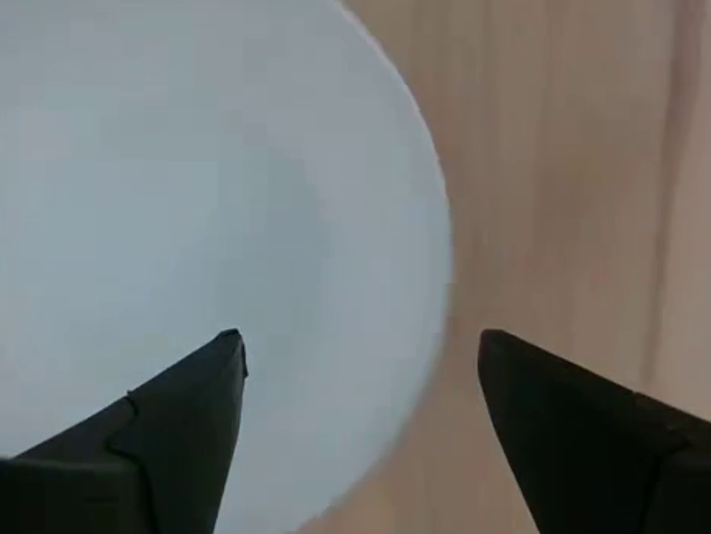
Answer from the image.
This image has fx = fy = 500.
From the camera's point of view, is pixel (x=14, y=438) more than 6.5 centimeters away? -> yes
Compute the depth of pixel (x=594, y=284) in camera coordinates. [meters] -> Its depth is about 0.201 meters.
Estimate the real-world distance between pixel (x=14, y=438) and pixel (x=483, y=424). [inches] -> 6.5 inches
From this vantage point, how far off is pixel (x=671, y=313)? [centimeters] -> I'd estimate 20.5 centimeters.
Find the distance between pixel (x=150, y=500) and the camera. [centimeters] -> Roughly 5.9 centimeters.
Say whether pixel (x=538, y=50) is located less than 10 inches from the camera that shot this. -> yes
